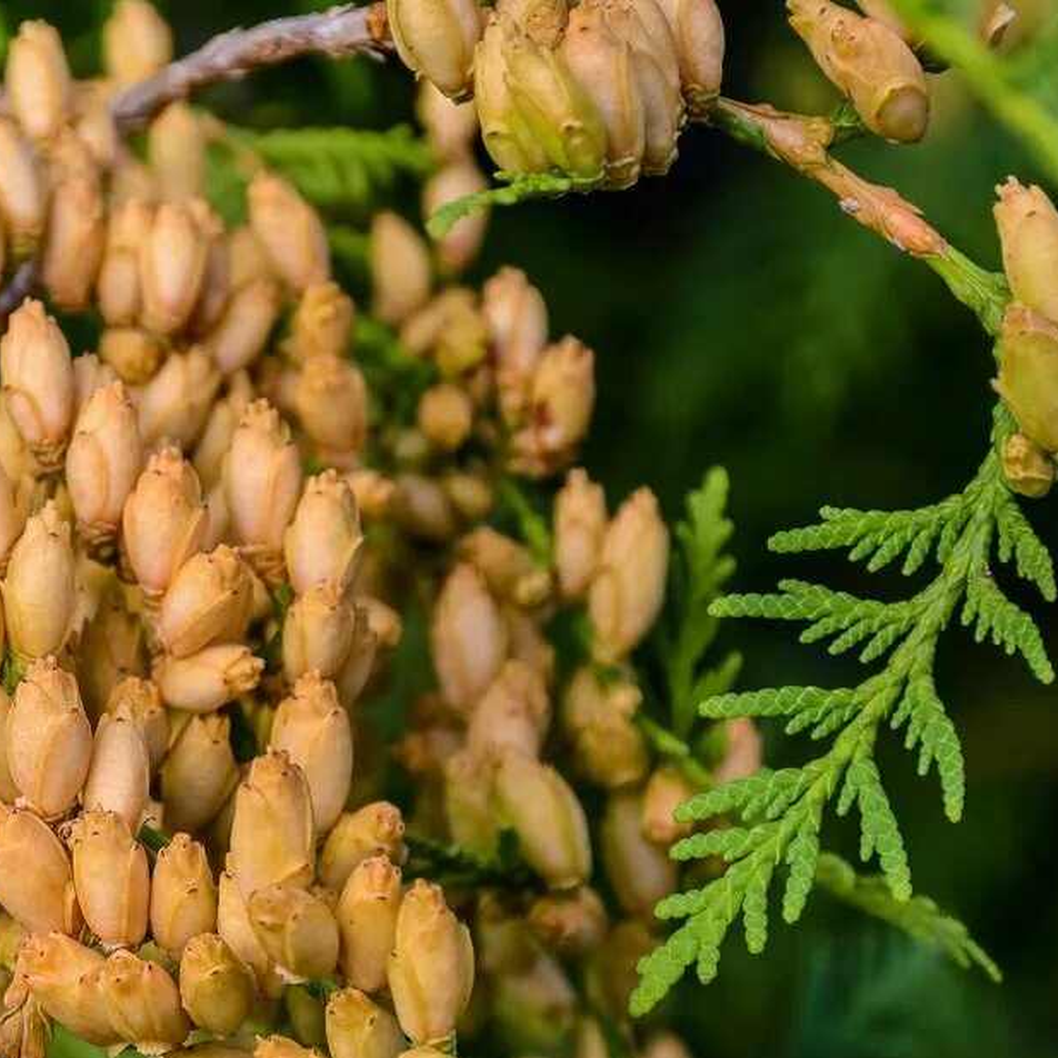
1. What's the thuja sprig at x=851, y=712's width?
1.8cm
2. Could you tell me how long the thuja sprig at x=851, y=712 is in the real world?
4.3cm
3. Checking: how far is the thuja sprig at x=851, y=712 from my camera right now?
19.6cm
